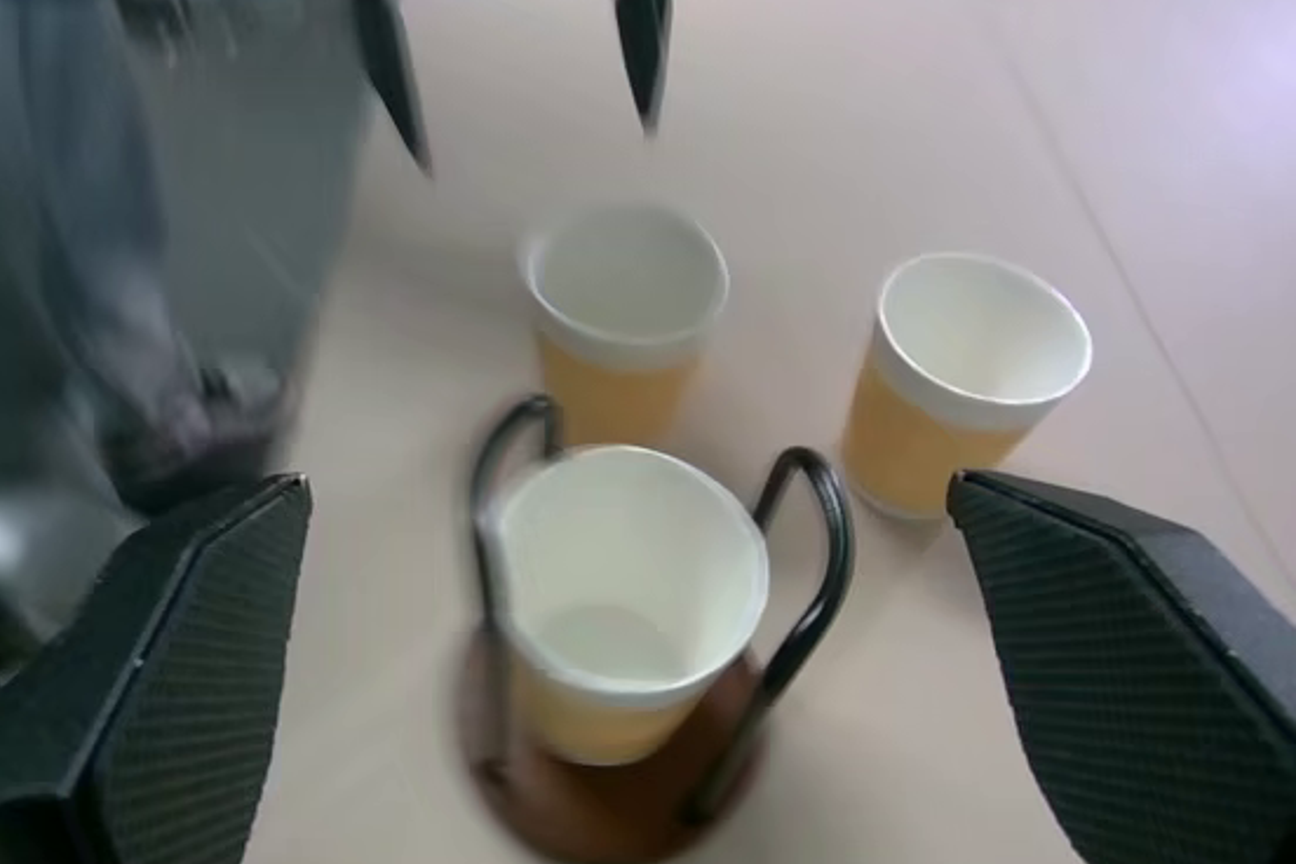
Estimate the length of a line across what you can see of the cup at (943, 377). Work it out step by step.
Actual size ≈ 6.6 cm
Edge pixels: (878, 310), (1010, 447)
Size in pixels = √((1010 - 878)² + (447 - 310)²) = 190 px
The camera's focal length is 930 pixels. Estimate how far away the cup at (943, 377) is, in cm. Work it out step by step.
Distance = focal length × actual size / size in pixels = 930 × 6.6 / 190 = 32.3 cm
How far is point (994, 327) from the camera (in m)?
0.349
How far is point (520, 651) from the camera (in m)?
0.238
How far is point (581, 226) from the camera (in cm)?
34.9
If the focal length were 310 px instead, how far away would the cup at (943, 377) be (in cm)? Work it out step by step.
Distance = focal length × actual size / size in pixels = 310 × 6.6 / 190 = 10.8 cm
